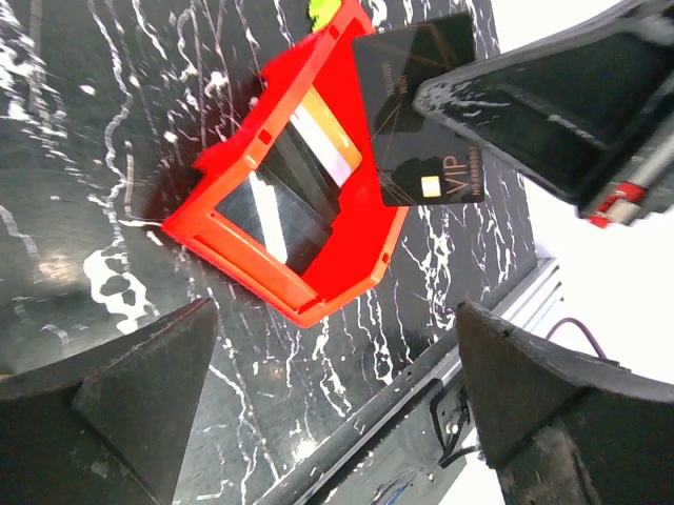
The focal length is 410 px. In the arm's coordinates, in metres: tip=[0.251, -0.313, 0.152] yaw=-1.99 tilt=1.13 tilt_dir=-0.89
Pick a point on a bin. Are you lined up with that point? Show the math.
Bin: pixel (274, 284)
Spot straight below the gripper: (171, 296)
Error right in the image ≈ 0.051 m
Error up in the image ≈ 0.009 m
Image right, in the arm's axes = (cos(yaw), sin(yaw)) = (cos(-1.99), sin(-1.99)) = (-0.407, -0.913)
Image up, in the arm's axes = (-sin(yaw), cos(yaw)) = (0.913, -0.407)
Move = error right × image right + error up × image up = 0.051 × (-0.407, -0.913) + 0.009 × (0.913, -0.407) = (-0.013, -0.050) m
Goal = tip + move = (0.251, -0.313) + (-0.013, -0.050) = (0.238, -0.363) m
Length of the move = √((-0.013)² + (-0.050)²) = 0.052 m
Lined up (within 0.02 m)? 0.052 ≥ 0.02, so no
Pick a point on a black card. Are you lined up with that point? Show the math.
Black card: pixel (394, 137)
Spot straight below the gripper: (171, 296)
Error right in the image ≈ 0.052 m
Error up in the image ≈ 0.081 m
Image right, in the arm's axes = (cos(yaw), sin(yaw)) = (cos(-1.99), sin(-1.99)) = (-0.407, -0.913)
Image up, in the arm's axes = (-sin(yaw), cos(yaw)) = (0.913, -0.407)
Move = error right × image right + error up × image up = 0.052 × (-0.407, -0.913) + 0.081 × (0.913, -0.407) = (0.053, -0.080) m
Goal = tip + move = (0.251, -0.313) + (0.053, -0.080) = (0.304, -0.393) m
Length of the move = √(0.053² + (-0.080)²) = 0.096 m
Lined up (within 0.02 m)? 0.096 ≥ 0.02, so no
